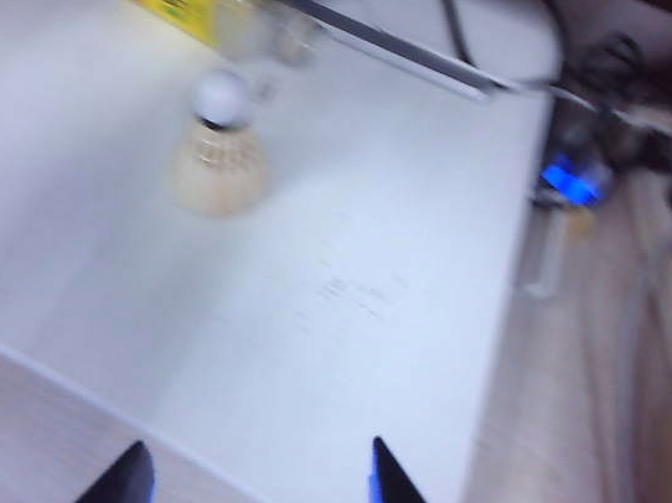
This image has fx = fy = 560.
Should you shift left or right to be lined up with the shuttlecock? Left.
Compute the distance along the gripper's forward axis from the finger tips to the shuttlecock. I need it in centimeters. Around 22 cm.
